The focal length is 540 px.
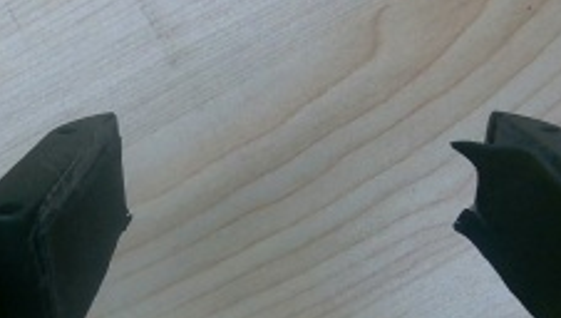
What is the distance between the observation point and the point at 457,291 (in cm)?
17.6

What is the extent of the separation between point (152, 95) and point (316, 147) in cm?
5.8

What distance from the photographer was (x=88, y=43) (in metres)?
0.18

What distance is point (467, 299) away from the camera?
0.18 meters

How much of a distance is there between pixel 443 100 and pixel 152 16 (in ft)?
0.34

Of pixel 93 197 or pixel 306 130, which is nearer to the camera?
pixel 93 197

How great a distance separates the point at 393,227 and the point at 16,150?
128mm

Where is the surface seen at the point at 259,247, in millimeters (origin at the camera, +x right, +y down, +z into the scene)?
(-7, 29, 176)

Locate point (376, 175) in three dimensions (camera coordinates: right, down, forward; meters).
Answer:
(0.032, 0.005, 0.180)

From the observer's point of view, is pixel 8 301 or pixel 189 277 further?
pixel 189 277

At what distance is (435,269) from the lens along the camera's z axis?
17.7 cm

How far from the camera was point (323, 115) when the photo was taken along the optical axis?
0.18 m

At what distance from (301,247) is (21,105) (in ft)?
0.35

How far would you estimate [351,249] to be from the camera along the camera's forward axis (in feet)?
0.58

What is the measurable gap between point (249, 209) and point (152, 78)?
55 millimetres

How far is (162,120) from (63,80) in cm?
3.7

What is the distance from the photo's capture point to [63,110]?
0.18 metres

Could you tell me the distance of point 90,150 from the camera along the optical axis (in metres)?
0.09

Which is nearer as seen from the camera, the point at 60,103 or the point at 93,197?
the point at 93,197

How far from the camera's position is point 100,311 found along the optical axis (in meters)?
0.17

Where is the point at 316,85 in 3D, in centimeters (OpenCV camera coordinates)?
(1.2, -2.5, 18.3)
